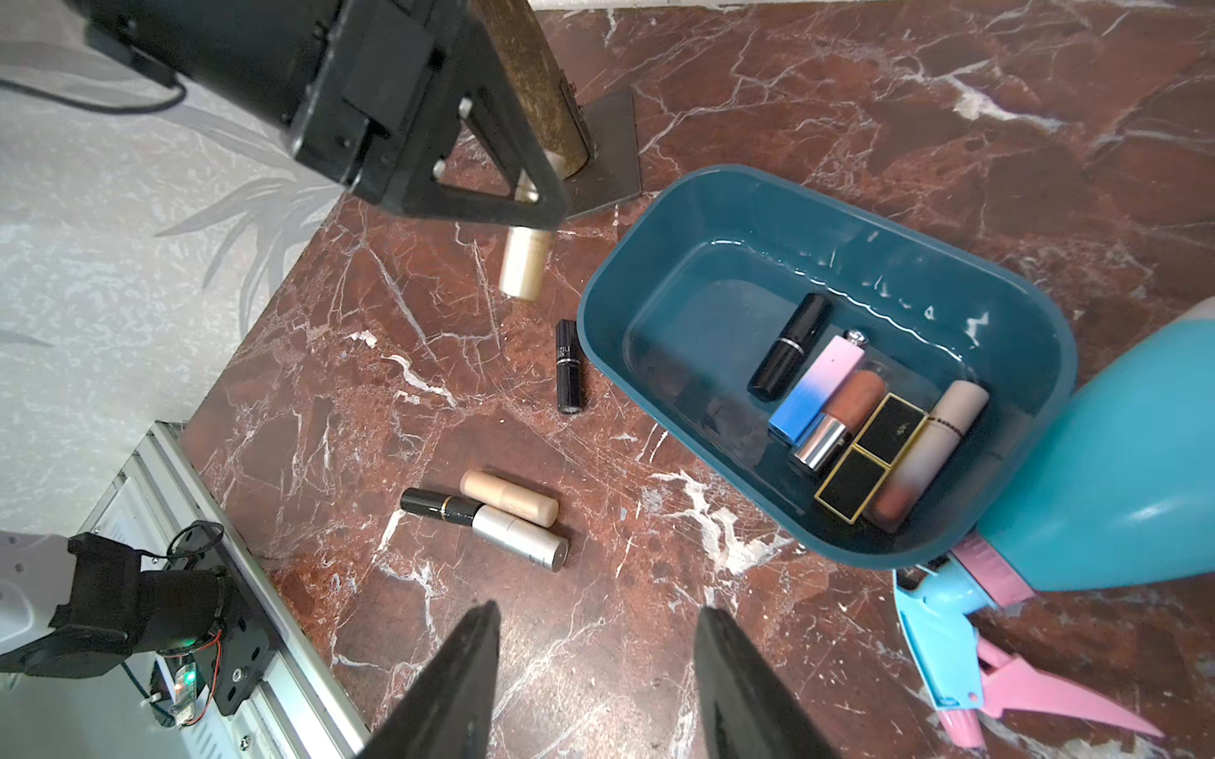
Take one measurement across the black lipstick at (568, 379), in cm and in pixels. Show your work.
Physical span ≈ 7.8 cm
Endpoints: (567, 319), (570, 413)
Apparent span = √((570 − 567)² + (413 − 319)²) = 94 px
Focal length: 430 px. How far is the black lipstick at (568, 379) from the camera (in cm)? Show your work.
Depth = focal length × physical span ÷ apparent span = 430 × 7.8 ÷ 94 = 35.7 cm
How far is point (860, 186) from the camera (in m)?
0.328
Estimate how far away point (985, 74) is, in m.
0.320
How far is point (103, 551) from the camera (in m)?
0.344
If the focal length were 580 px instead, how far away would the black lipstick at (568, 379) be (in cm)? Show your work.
Depth = focal length × physical span ÷ apparent span = 580 × 7.8 ÷ 94 = 48.1 cm
